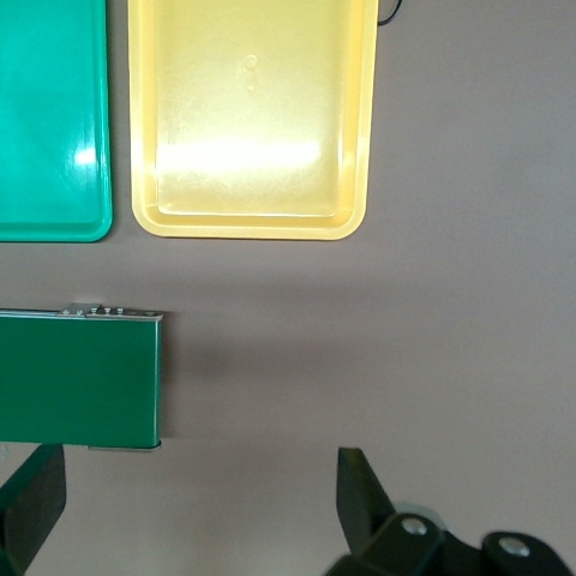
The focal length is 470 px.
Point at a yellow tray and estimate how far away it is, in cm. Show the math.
Pixel: (252, 89)
Opposite edges: (131, 120), (370, 120)
Span in the image = 370 − 131 = 239 px
True span ≈ 26.4 cm
Depth = focal length × true span ÷ span in the image = 470 × 26.4 ÷ 239 = 51.9 cm
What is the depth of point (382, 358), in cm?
57.6
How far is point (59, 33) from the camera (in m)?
0.518
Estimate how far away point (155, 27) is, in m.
0.515
